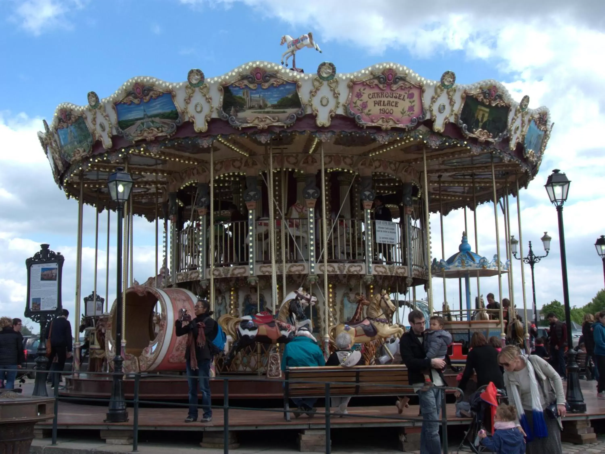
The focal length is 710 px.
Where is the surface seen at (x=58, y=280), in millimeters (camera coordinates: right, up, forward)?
(-5096, -1125, 14898)

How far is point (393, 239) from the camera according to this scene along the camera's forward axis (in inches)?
706

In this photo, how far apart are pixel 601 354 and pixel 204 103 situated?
9.16m

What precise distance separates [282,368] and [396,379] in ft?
5.93

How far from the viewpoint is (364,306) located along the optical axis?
56.2 ft

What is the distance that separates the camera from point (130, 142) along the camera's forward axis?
15.6 m

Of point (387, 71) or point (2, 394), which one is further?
point (387, 71)

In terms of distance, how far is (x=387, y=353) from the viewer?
1371 cm

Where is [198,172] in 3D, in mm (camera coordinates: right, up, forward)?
(-2669, 1401, 18406)

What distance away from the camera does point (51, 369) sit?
1599 centimetres

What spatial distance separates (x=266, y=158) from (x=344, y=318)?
4.35 metres

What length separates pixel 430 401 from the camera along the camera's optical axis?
8.52m

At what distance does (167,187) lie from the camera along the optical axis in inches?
797

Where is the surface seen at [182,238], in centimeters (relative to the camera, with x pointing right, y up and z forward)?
(-321, -30, 1916)

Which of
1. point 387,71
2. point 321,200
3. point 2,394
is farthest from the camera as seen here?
point 321,200

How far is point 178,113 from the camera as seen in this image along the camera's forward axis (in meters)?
15.0

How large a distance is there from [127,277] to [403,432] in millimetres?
9617

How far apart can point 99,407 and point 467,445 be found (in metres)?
7.27

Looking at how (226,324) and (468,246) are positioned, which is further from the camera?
(468,246)

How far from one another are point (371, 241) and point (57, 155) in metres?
8.07

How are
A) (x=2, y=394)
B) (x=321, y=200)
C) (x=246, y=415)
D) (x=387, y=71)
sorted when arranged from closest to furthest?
(x=2, y=394)
(x=246, y=415)
(x=387, y=71)
(x=321, y=200)

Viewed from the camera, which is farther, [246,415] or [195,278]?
[195,278]

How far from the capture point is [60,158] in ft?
58.0
